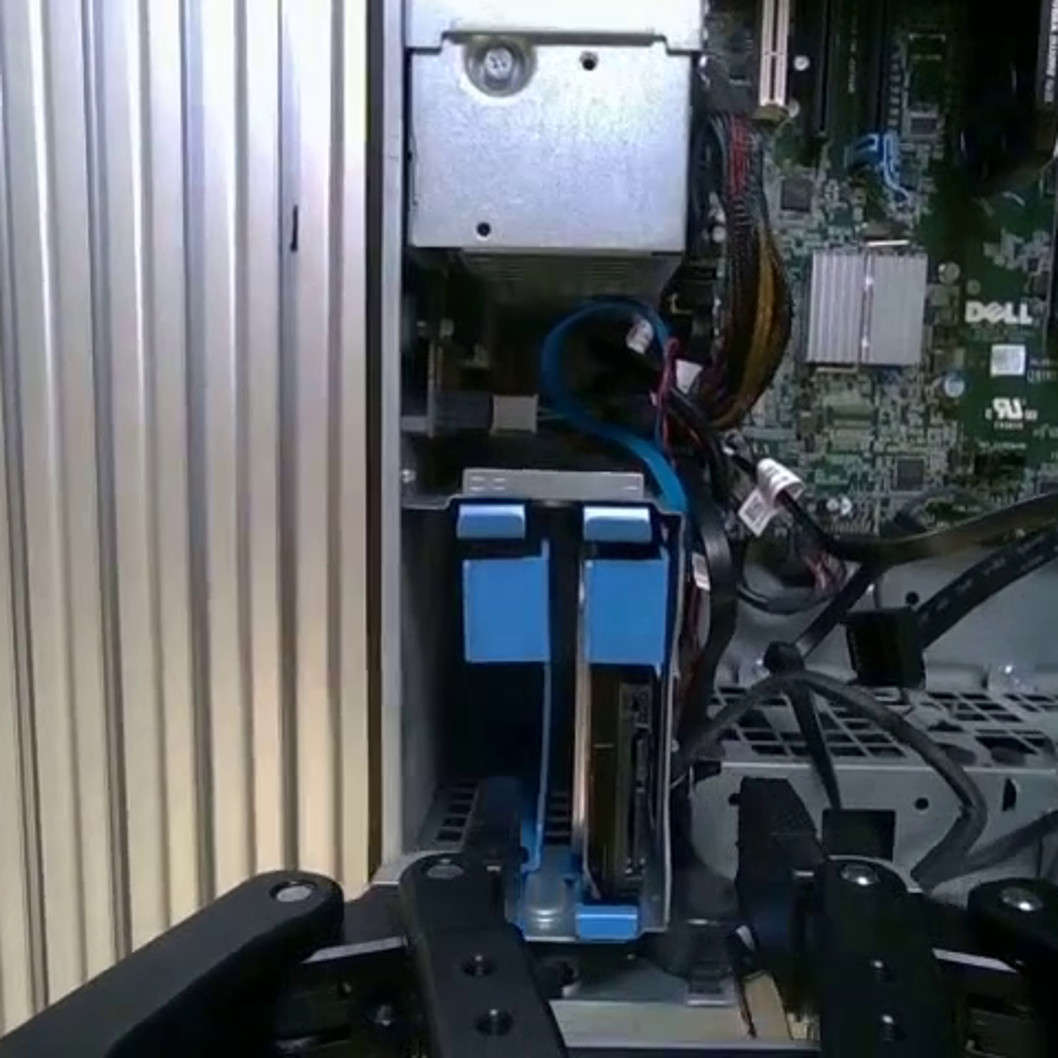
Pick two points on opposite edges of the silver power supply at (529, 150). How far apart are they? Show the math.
Physical span ~ 6.2 cm
Opposite edges: (408, 150), (688, 150)
Span in the image = 688 - 408 = 280 px
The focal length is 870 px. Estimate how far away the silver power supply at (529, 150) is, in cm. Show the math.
Distance from the camera = focal length * physical span / span in the image = 870 * 6.2 / 280 = 19.3 cm
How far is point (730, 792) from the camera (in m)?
0.281
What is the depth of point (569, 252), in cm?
19.6
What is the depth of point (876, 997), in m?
0.085
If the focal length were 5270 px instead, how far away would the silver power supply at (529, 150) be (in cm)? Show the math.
Distance from the camera = focal length * physical span / span in the image = 5270 * 6.2 / 280 = 116.7 cm
